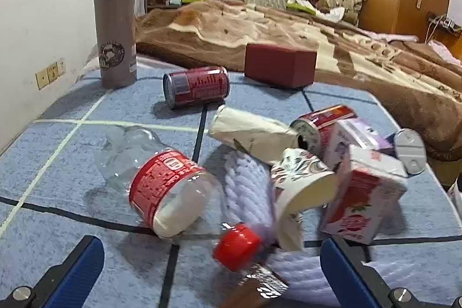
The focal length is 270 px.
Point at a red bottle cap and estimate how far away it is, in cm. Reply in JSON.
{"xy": [235, 246], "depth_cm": 15.3}
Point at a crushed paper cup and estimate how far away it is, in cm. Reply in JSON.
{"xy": [297, 192], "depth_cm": 15.7}
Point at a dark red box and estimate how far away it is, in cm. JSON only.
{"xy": [280, 65], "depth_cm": 40.2}
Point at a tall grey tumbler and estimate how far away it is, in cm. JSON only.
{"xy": [114, 28], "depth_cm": 35.1}
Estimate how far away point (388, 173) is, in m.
0.161
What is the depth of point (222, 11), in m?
1.304
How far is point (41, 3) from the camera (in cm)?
93.3
